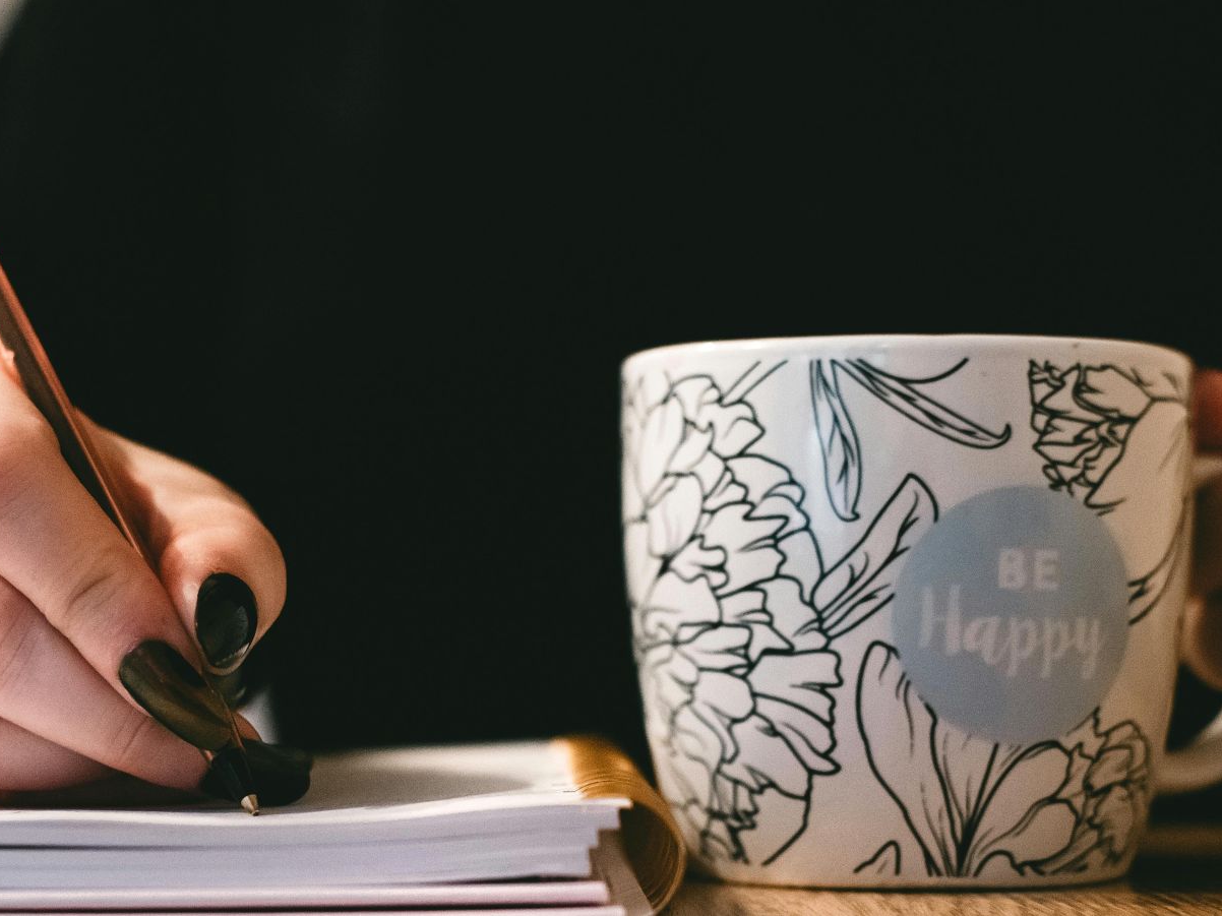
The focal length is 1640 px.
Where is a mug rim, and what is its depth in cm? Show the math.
Pixel: (901, 341)
Endpoints: (623, 361), (1189, 357)
Size in the image = √((1189 − 623)² + (361 − 357)²) = 566 px
Actual size ≈ 9.4 cm
Depth = focal length × actual size ÷ size in the image = 1640 × 9.4 ÷ 566 = 27.2 cm
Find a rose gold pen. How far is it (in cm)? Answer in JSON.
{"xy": [12, 331], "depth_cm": 27.2}
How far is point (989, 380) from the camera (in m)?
0.270
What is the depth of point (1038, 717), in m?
0.274
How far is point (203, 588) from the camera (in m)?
0.261
